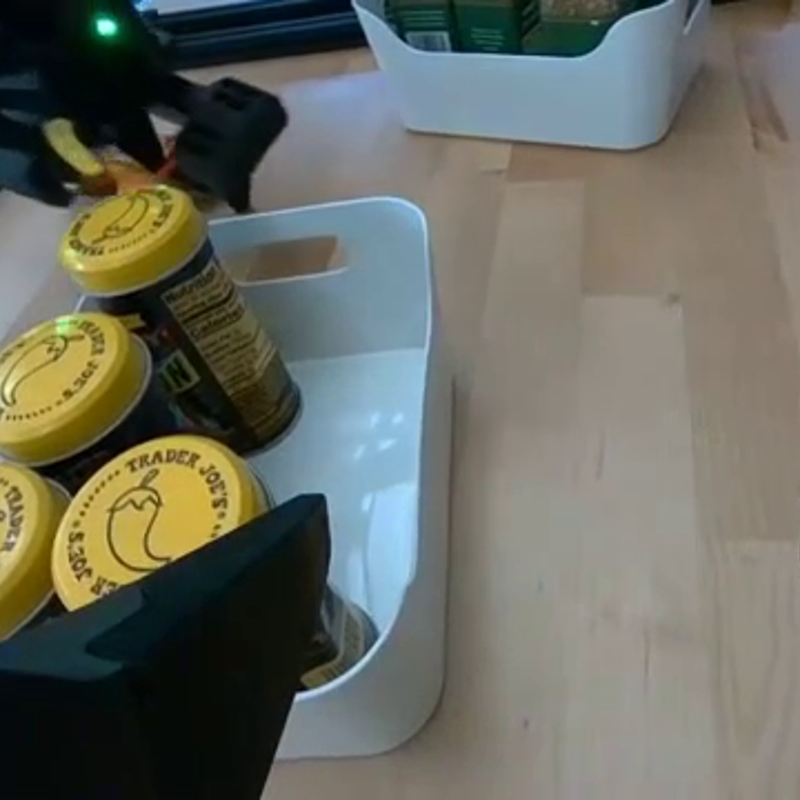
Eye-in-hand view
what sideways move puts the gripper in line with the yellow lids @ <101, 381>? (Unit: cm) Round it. left: 12 cm
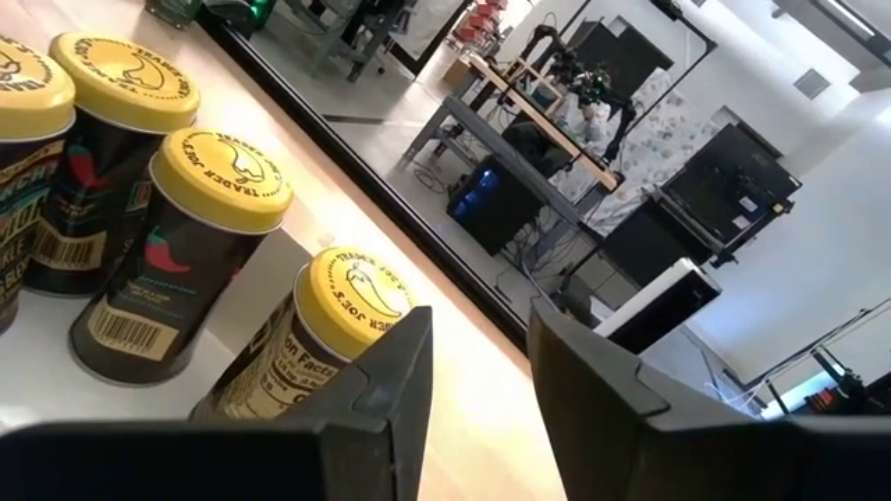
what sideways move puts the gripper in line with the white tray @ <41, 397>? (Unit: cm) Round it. left: 17 cm
